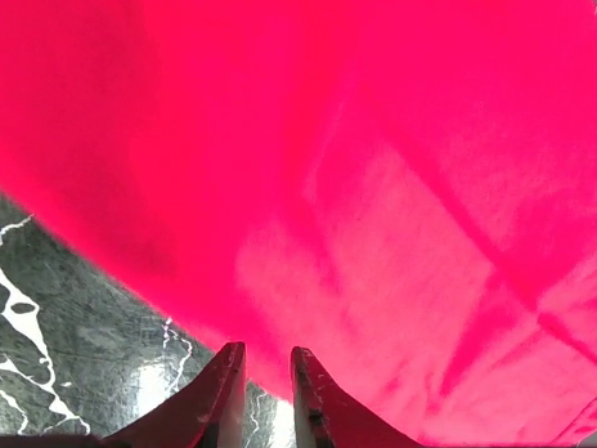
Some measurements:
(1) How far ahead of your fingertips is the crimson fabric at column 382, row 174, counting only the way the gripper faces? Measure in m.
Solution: 0.069 meters
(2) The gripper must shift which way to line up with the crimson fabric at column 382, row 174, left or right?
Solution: right
